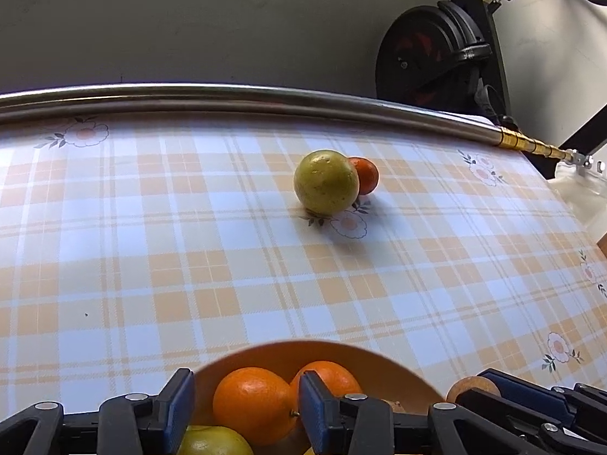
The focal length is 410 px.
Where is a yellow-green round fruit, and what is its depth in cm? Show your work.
Position in the image: (326, 178)
Edge pixels: (311, 152), (340, 211)
Size in the image = sqrt((340 - 311)**2 + (211 - 152)**2) = 66 px
Real size ~ 4.7 cm
Distance = focal length * real size / size in the image = 410 * 4.7 / 66 = 29.2 cm
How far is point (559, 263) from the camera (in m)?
0.347
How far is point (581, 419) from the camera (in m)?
0.151
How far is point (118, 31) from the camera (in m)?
1.090
